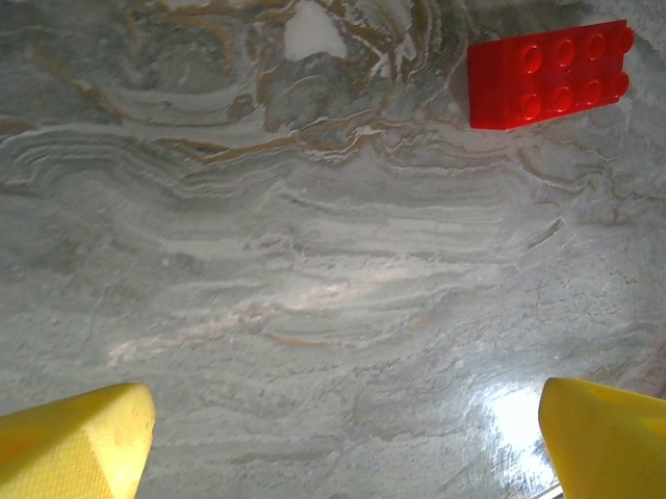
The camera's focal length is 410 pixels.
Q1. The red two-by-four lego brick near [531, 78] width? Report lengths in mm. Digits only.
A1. 30

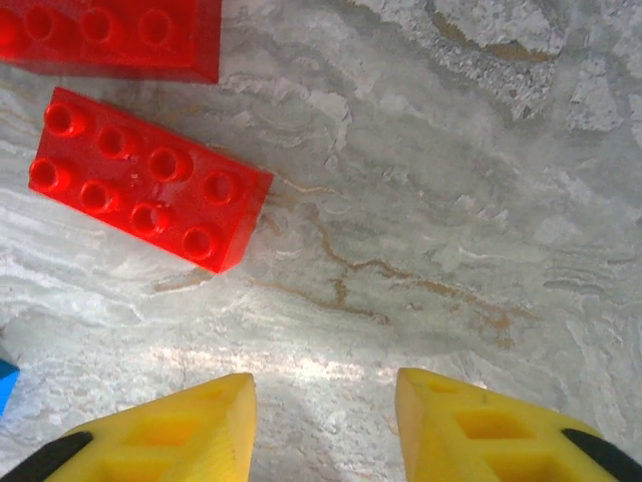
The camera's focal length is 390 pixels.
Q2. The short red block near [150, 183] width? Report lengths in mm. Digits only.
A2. 31

